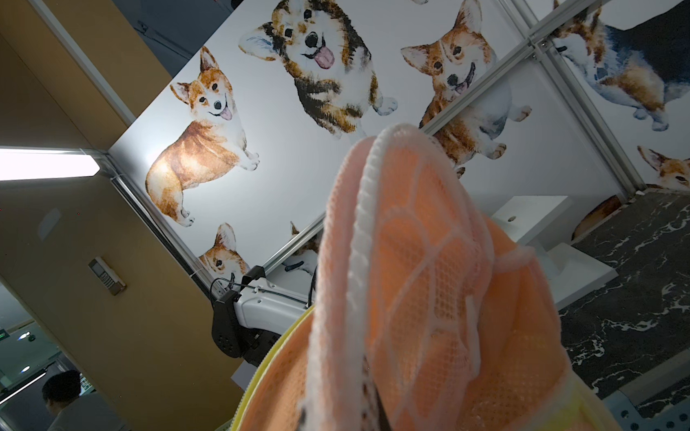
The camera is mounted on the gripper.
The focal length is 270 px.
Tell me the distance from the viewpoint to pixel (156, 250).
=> 96 centimeters
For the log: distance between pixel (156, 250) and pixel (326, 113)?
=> 75 centimeters
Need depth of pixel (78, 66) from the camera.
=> 96 centimeters
